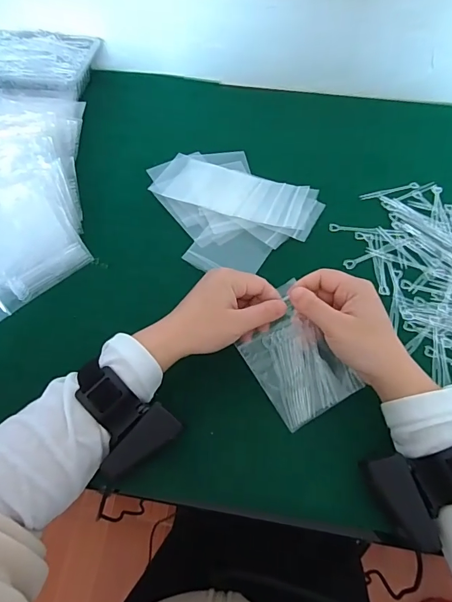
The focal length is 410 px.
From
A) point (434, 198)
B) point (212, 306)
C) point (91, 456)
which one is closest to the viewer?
point (91, 456)

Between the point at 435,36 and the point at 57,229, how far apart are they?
582 mm

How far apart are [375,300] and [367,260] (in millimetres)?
131

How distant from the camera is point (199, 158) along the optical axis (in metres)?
0.55

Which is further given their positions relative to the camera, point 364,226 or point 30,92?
point 30,92

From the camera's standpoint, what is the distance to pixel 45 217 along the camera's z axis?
1.427ft

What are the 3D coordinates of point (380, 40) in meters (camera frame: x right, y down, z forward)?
(0.226, -0.383, 0.604)

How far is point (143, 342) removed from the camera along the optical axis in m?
0.35

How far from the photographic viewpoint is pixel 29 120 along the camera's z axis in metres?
0.48

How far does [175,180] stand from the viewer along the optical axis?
0.52m

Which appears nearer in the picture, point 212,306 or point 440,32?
point 212,306

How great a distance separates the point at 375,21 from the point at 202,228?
410 mm

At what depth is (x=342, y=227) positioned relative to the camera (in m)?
0.51

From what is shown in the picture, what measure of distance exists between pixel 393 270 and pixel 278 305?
17.4 centimetres

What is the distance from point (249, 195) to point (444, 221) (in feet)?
0.79

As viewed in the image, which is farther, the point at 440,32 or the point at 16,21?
the point at 16,21

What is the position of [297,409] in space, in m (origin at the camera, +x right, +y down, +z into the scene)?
(0.065, 0.099, 0.379)

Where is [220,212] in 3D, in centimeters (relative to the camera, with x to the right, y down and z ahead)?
(-0.7, -10.8, 49.3)

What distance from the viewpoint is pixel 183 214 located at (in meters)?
0.50

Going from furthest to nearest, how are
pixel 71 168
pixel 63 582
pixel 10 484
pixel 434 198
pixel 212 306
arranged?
pixel 63 582 → pixel 434 198 → pixel 71 168 → pixel 212 306 → pixel 10 484

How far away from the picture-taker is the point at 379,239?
1.618 ft

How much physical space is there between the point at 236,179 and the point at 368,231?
176 mm

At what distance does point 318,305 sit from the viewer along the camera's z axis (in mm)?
367
